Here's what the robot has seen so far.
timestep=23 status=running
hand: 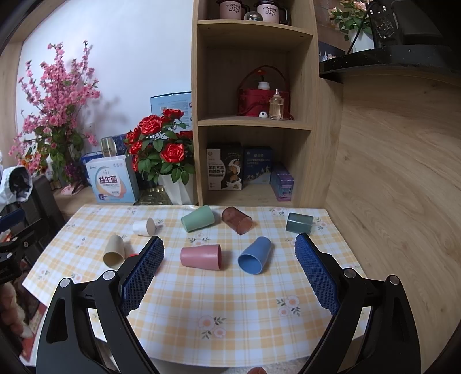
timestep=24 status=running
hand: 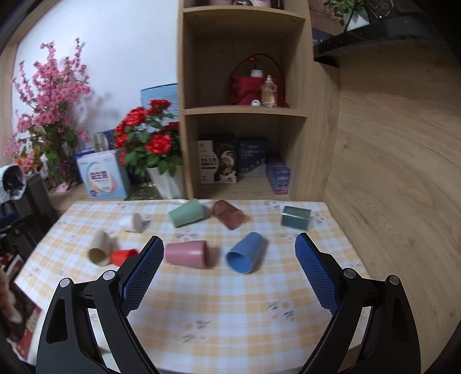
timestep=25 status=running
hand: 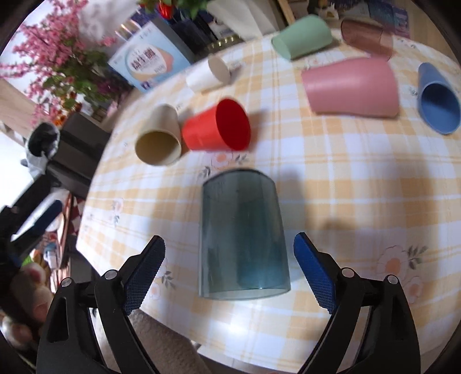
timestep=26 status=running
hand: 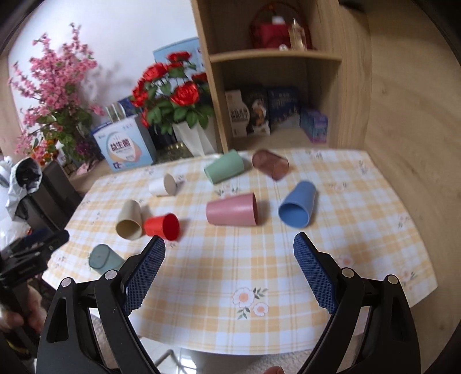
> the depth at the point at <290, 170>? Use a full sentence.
Relative to the camera, the point at <290, 170> sits at a depth of 51.3 cm.
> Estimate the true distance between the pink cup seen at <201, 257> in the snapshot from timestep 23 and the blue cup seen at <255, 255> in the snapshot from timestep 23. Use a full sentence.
A string stretched from the pink cup seen at <201, 257> in the snapshot from timestep 23 to the blue cup seen at <255, 255> in the snapshot from timestep 23 would measure 13.8 cm.
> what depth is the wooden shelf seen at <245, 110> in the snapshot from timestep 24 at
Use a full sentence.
The depth of the wooden shelf seen at <245, 110> in the snapshot from timestep 24 is 51.3 cm.
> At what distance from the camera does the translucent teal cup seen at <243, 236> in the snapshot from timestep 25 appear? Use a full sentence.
The translucent teal cup seen at <243, 236> in the snapshot from timestep 25 lies at roughly 11.1 cm from the camera.
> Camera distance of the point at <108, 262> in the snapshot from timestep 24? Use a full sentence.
Seen from the camera, the point at <108, 262> in the snapshot from timestep 24 lies at a depth of 39.7 cm.
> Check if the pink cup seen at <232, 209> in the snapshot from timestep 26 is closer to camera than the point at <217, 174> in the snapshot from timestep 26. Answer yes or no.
Yes
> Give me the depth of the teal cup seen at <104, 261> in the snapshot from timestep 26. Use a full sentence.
The teal cup seen at <104, 261> in the snapshot from timestep 26 is at a depth of 26.7 cm.
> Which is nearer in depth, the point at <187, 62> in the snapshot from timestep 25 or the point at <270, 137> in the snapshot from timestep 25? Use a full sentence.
Between the point at <270, 137> in the snapshot from timestep 25 and the point at <187, 62> in the snapshot from timestep 25, the nearer to the camera turns out to be the point at <270, 137> in the snapshot from timestep 25.
